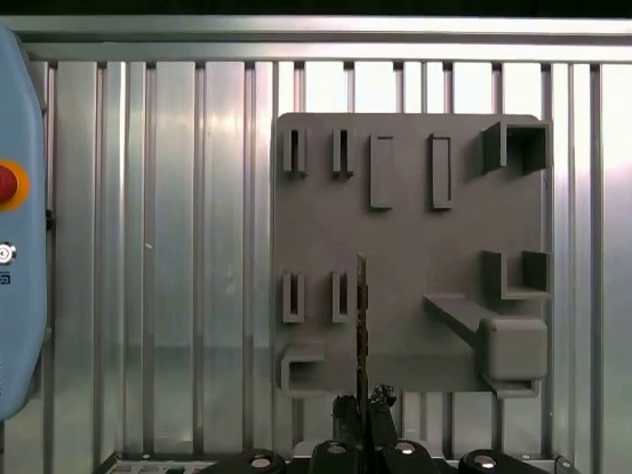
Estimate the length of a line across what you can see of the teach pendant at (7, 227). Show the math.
True size ≈ 28.5 cm
Opposite edges: (7, 29), (7, 418)
Size in the image = 418 - 29 = 389 px
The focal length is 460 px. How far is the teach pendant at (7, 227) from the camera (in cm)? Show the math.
Distance from the camera = focal length × true size / size in the image = 460 × 28.5 / 389 = 33.7 cm
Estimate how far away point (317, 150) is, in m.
0.352
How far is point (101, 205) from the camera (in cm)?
35.7
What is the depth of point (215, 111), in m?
0.358
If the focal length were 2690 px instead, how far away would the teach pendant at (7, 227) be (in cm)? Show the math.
Distance from the camera = focal length × true size / size in the image = 2690 × 28.5 / 389 = 197.1 cm
